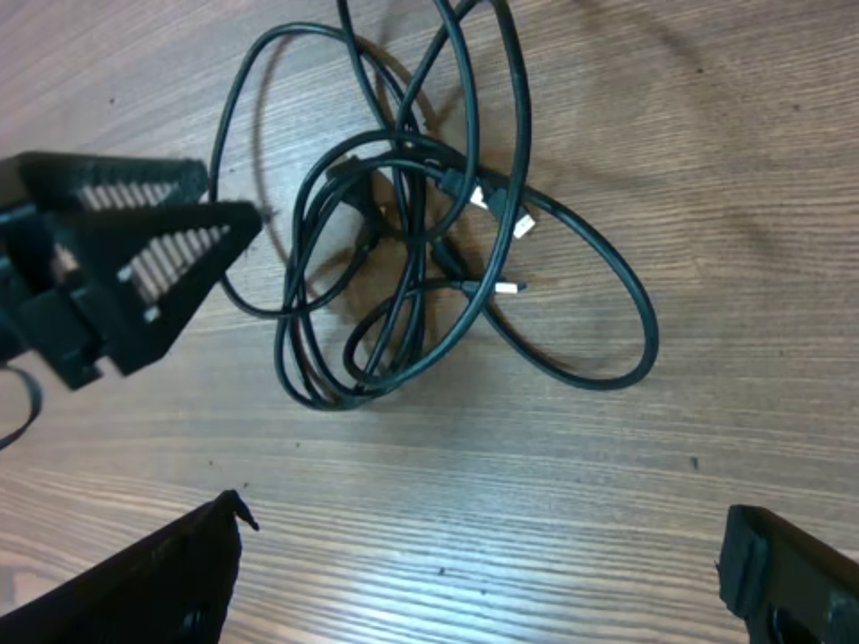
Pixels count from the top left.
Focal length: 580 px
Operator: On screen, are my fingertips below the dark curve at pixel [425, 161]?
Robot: yes
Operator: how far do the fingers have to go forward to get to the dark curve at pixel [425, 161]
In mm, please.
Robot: 238 mm
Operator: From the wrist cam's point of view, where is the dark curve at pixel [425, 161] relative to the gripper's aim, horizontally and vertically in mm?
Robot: left by 34 mm, up by 21 mm
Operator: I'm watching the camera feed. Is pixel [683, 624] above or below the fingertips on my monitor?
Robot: below
